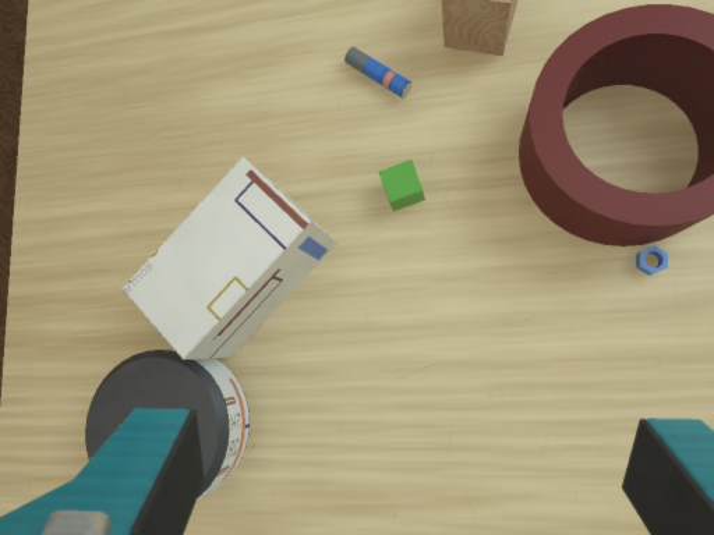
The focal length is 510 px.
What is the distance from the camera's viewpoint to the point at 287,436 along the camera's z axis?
28.9 cm

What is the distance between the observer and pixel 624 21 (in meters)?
0.238

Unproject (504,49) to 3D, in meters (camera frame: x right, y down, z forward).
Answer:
(0.084, -0.125, 0.292)

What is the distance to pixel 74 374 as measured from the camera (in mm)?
322

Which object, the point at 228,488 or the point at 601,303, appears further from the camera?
the point at 228,488

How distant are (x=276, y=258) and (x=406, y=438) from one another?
12.1 centimetres

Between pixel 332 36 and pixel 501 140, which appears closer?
pixel 501 140

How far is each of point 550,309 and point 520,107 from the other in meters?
0.116

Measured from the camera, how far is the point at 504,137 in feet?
0.951

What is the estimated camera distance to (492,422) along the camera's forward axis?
0.269 m

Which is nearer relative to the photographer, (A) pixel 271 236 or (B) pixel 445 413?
(A) pixel 271 236

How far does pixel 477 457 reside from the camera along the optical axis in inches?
10.54

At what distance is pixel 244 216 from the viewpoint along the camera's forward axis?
253 mm

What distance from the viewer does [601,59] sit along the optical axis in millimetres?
250

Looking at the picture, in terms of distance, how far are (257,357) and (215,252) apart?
0.077 metres

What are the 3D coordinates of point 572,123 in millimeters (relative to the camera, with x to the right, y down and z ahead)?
(120, -80, 284)

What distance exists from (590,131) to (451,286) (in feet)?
0.376
